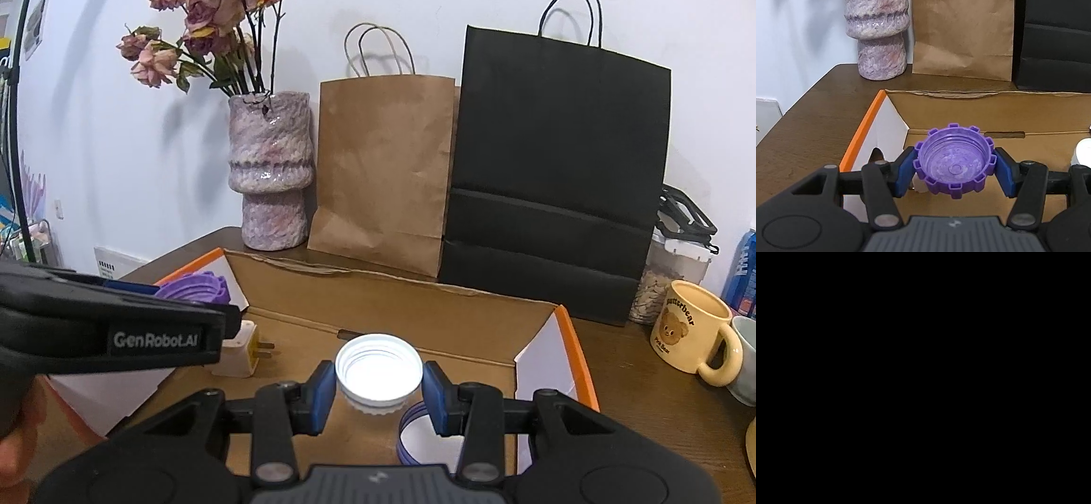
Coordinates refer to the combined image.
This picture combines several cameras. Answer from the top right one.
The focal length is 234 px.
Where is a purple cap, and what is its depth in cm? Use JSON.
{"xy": [954, 162], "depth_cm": 14.7}
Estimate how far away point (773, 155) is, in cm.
26.4
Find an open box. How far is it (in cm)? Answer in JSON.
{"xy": [989, 117], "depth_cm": 31.2}
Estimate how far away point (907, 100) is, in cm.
29.8
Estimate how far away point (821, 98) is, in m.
0.404
